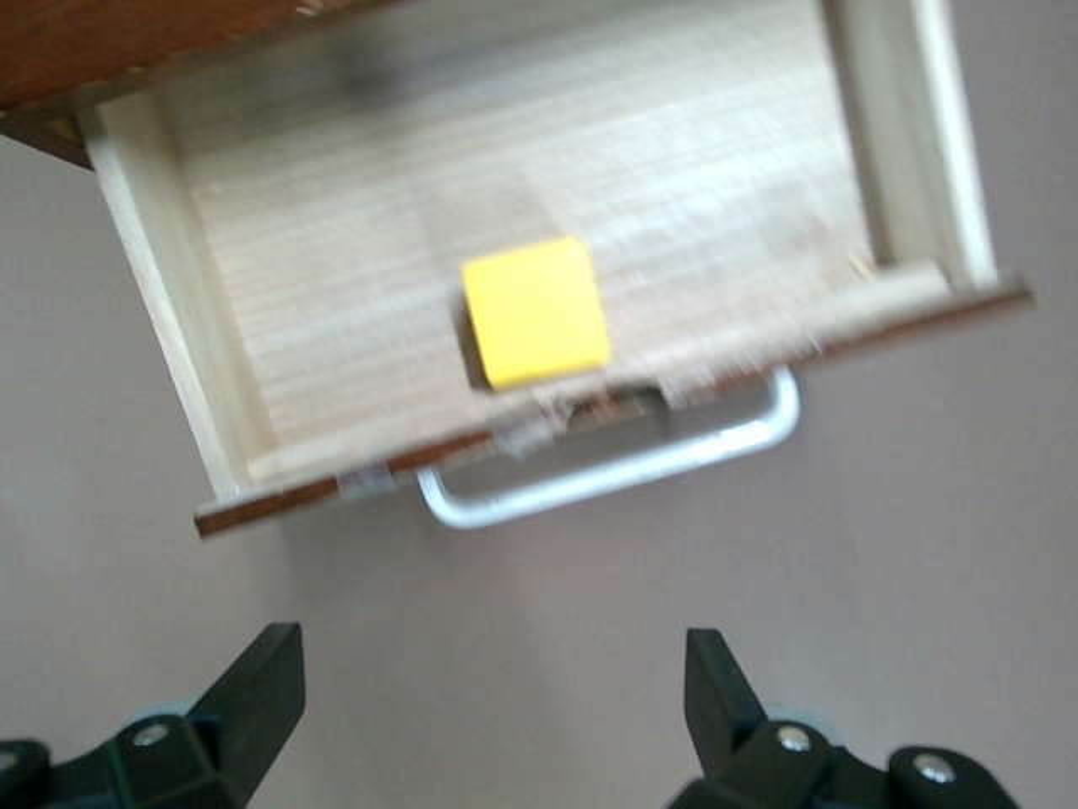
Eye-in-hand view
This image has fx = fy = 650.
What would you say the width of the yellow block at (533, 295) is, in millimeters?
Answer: 51 millimeters, roughly.
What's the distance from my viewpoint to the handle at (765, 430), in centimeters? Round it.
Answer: 29 centimeters or so.
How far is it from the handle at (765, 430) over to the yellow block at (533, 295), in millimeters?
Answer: About 119 millimeters.
